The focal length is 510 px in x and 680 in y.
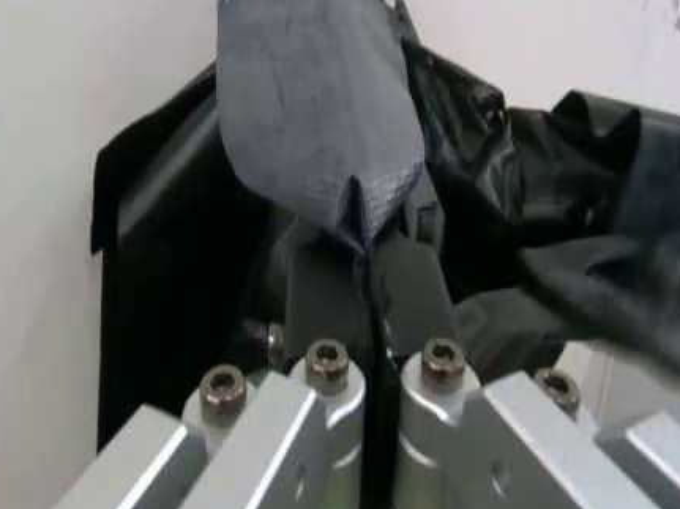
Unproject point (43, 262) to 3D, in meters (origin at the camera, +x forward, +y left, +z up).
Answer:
(0.268, 0.161, -0.003)

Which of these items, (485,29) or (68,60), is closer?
(68,60)

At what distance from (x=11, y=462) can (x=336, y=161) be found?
27.1 centimetres

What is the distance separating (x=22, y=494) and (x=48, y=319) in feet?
0.26

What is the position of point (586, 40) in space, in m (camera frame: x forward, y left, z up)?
(0.537, -0.252, 0.166)

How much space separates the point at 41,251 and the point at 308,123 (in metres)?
0.22

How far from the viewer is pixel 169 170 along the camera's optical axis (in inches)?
10.66

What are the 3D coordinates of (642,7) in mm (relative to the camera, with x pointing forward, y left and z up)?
(594, -343, 211)

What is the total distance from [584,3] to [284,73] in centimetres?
51.2

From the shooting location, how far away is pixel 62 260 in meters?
0.27

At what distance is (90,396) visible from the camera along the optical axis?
29.7cm

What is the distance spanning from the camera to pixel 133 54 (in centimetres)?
27.8

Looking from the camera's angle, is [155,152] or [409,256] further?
[155,152]

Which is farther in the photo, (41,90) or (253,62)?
(41,90)

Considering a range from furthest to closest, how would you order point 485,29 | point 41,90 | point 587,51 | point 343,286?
1. point 587,51
2. point 485,29
3. point 41,90
4. point 343,286

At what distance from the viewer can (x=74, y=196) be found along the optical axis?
27.2cm

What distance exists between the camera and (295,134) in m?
0.11

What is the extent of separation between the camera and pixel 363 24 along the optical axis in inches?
4.84

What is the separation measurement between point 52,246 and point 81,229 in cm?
1.6

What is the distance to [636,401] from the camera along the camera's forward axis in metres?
0.66

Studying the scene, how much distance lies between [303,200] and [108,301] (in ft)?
0.71

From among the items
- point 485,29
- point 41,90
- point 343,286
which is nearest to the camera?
point 343,286

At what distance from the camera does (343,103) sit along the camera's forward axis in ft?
0.35
